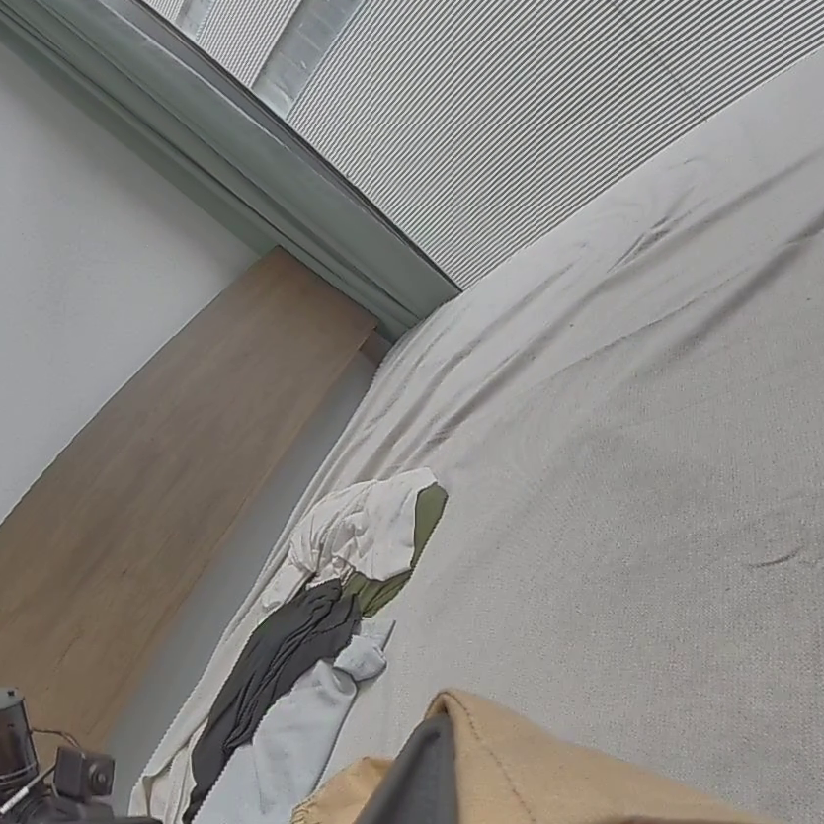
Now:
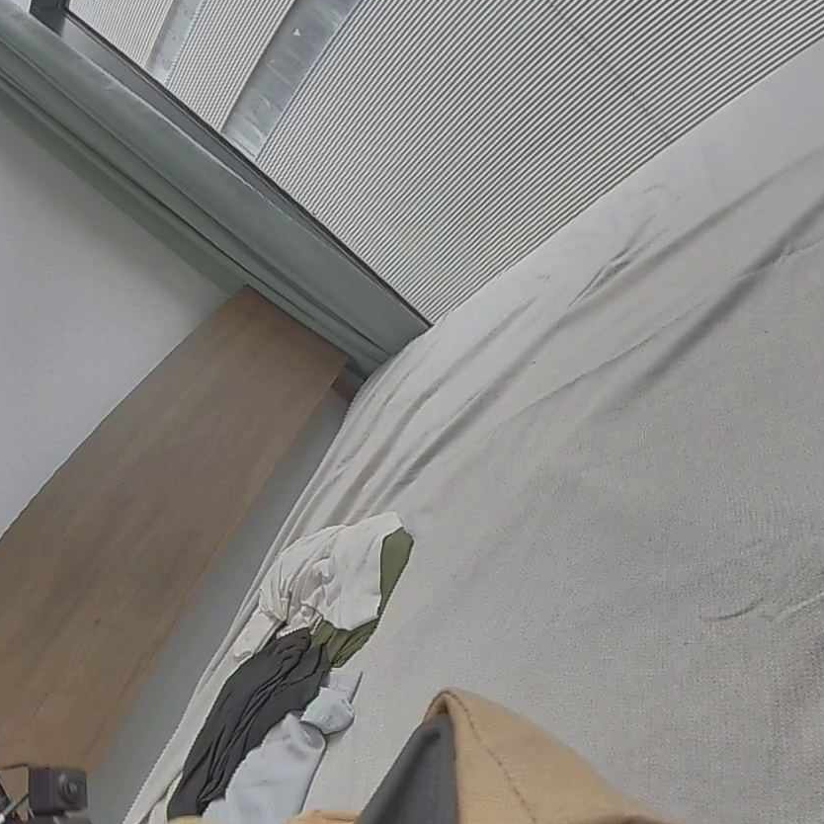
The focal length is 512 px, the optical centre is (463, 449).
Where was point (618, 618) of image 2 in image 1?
[660, 565]
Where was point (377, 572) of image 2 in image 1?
[411, 524]
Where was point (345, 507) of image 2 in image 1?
[375, 464]
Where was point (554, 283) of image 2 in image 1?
[592, 249]
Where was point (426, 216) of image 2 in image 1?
[461, 181]
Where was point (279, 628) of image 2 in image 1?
[309, 579]
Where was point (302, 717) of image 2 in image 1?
[334, 664]
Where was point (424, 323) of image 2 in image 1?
[455, 288]
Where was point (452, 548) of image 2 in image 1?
[487, 503]
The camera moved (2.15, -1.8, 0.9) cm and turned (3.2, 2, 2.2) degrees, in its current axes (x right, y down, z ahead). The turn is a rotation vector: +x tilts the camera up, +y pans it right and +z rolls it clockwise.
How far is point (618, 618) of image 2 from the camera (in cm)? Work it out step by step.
In image 1: (660, 565)
Lens distortion: too large to triangulate
Depth by eye: about 30.2 cm
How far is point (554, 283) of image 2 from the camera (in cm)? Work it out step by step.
In image 1: (592, 249)
Lens distortion: too large to triangulate
Depth by eye: about 81.3 cm
